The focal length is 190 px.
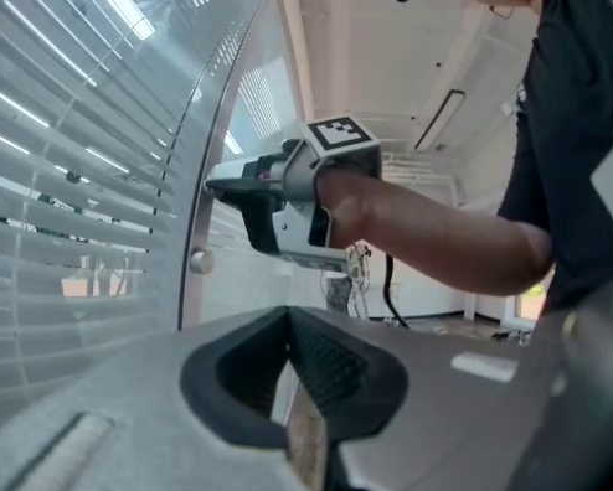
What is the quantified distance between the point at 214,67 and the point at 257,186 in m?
0.25

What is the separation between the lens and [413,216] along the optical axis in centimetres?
14.0

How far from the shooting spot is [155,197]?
0.16 m

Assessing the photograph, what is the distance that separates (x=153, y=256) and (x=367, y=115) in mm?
3344

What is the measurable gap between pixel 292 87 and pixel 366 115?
7.066ft

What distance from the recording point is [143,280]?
0.489 ft

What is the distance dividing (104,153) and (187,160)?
0.359 ft

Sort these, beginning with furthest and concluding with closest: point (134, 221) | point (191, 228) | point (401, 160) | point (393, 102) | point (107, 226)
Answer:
1. point (401, 160)
2. point (393, 102)
3. point (191, 228)
4. point (134, 221)
5. point (107, 226)

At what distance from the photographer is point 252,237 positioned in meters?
0.21

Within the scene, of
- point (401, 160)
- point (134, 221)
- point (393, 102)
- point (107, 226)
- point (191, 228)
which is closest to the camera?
point (107, 226)

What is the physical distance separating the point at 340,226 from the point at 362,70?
2.77m

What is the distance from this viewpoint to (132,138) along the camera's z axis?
0.11m

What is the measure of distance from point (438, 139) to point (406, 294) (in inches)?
104.91

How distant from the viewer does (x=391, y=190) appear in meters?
0.15

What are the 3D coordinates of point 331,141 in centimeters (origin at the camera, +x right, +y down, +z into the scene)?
(2.5, -9.2, 15.4)

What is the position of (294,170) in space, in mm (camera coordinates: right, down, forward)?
(-9, -63, 148)

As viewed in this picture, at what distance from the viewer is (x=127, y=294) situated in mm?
130

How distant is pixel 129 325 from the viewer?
132mm

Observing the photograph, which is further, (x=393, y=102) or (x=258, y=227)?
(x=393, y=102)

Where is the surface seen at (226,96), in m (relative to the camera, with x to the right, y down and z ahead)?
(-0.127, -0.248, 0.232)

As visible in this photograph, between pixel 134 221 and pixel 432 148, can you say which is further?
pixel 432 148

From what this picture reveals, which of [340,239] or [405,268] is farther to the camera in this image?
[405,268]

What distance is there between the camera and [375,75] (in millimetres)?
1795
